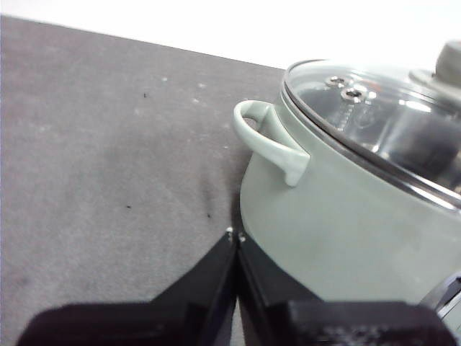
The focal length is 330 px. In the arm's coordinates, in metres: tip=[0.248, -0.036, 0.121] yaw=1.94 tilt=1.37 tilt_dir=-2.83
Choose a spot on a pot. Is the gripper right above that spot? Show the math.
Pot: at (345, 224)
Where the gripper would land: below the picture
Offset right in the picture ≈ 0.070 m
Offset up in the picture ≈ 0.049 m
Picture right, in the arm's axes = (cos(yaw), sin(yaw)) = (cos(1.94), sin(1.94)) = (-0.361, 0.933)
Picture up, in the arm's axes = (-sin(yaw), cos(yaw)) = (-0.933, -0.361)
Move = offset right · picture right + offset up · picture up = 0.070 · (-0.361, 0.933) + 0.049 · (-0.933, -0.361) = (-0.071, 0.048) m
Target = tip + move = (0.248, -0.036) + (-0.071, 0.048) = (0.177, 0.012) m
Length of the move = √((-0.071)² + 0.048²) = 0.086 m
Lined up (within 0.02 m)? 0.086 ≥ 0.02, so no
